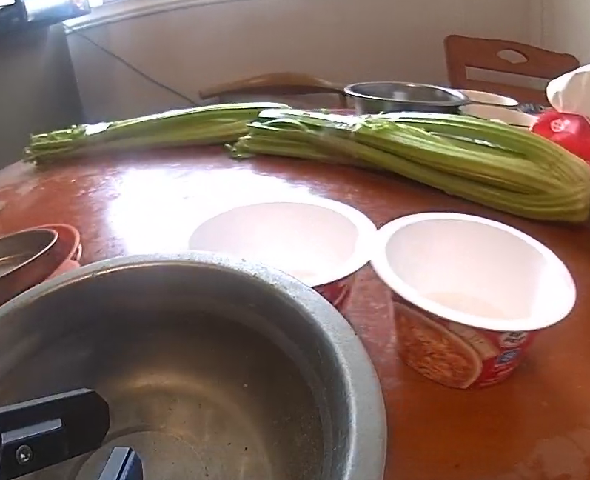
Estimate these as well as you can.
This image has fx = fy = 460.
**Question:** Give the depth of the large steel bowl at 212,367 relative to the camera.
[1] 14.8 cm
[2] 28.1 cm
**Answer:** 1

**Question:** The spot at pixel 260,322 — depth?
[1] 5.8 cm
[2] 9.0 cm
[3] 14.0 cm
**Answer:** 3

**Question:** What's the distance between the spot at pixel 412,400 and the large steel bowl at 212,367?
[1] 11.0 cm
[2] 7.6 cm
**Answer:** 1

